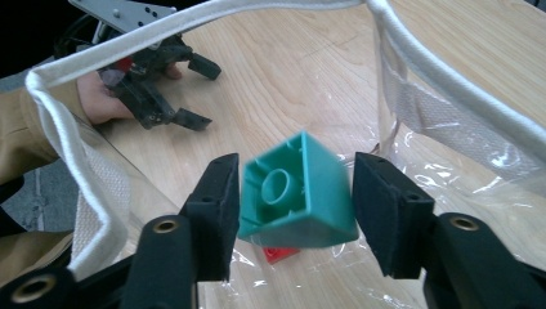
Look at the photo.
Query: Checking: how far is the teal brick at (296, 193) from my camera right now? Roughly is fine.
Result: About 10 cm.
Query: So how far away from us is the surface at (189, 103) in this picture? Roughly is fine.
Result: About 37 cm.
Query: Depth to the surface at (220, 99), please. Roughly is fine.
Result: About 36 cm.
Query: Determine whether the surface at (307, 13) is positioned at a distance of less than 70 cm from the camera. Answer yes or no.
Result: Yes.
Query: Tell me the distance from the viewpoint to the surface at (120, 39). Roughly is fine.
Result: About 16 cm.
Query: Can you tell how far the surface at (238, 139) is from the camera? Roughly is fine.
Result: About 33 cm.
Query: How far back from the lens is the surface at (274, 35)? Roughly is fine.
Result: About 41 cm.
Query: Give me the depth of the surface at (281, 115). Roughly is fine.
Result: About 34 cm.
